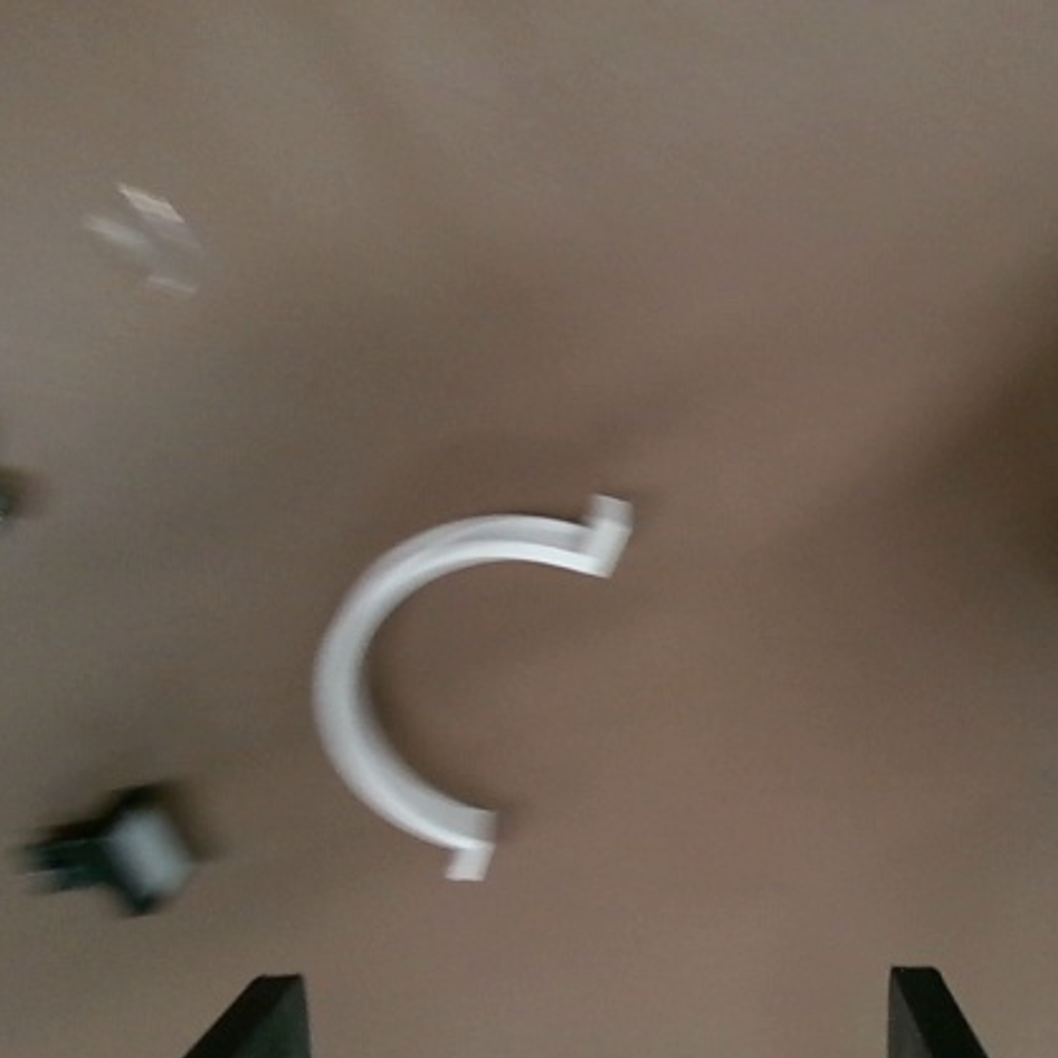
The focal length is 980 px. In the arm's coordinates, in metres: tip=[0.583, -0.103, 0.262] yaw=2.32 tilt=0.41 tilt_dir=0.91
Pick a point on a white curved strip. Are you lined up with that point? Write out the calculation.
White curved strip: pixel (588, 545)
Where the gripper would land: (589, 462)
Offset right in the picture ≈ -0.002 m
Offset up in the picture ≈ -0.029 m
Picture right, in the arm's axes = (cos(yaw), sin(yaw)) = (cos(2.32), sin(2.32)) = (-0.681, 0.732)
Picture up, in the arm's axes = (-sin(yaw), cos(yaw)) = (-0.732, -0.681)
Move = offset right × picture right + offset up × picture up = -0.002 × (-0.681, 0.732) + (-0.029) × (-0.732, -0.681) = (0.023, 0.018) m
Goal = tip + move = (0.583, -0.103) + (0.023, 0.018) = (0.606, -0.085) m
Length of the move = √(0.023² + 0.018²) = 0.029 m
Lined up (within 0.02 m)? 0.029 ≥ 0.02, so no
